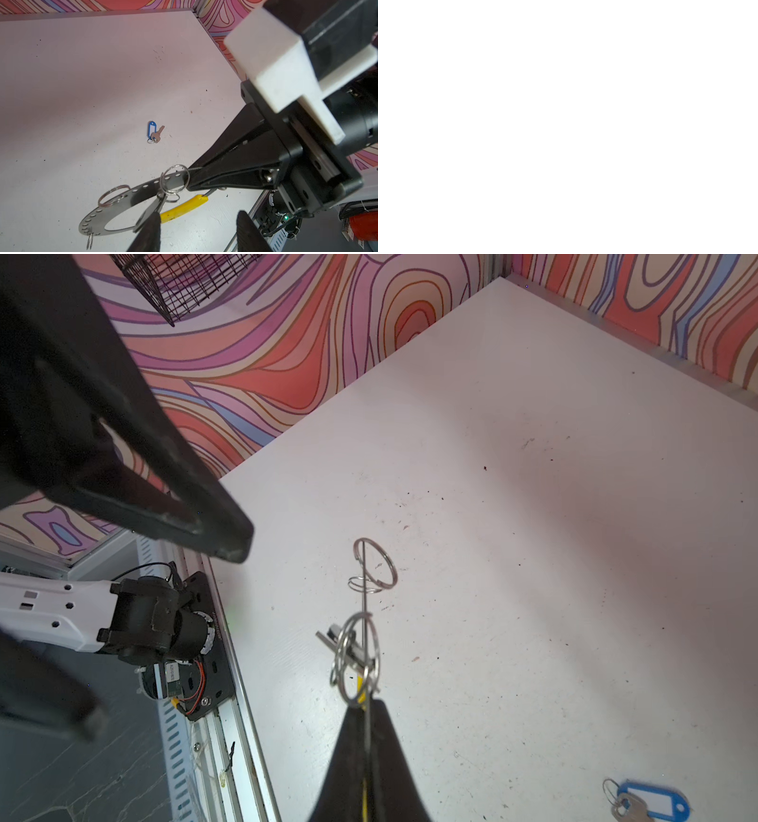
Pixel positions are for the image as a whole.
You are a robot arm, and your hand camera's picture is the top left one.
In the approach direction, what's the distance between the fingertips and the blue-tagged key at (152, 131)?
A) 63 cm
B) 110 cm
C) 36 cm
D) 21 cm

C

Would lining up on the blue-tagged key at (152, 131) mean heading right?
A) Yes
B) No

B

